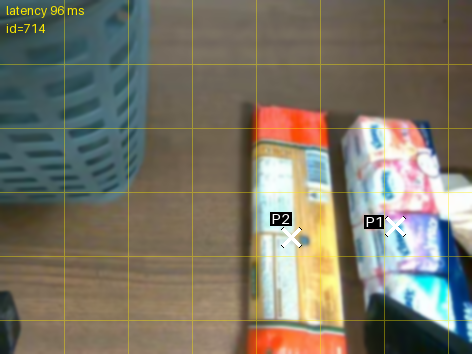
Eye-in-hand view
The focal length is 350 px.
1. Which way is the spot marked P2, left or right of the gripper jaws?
right
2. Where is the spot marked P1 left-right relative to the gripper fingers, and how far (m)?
0.179 m right
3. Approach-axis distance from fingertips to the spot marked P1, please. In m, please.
about 0.194 m
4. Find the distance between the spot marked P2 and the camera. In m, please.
about 0.327 m
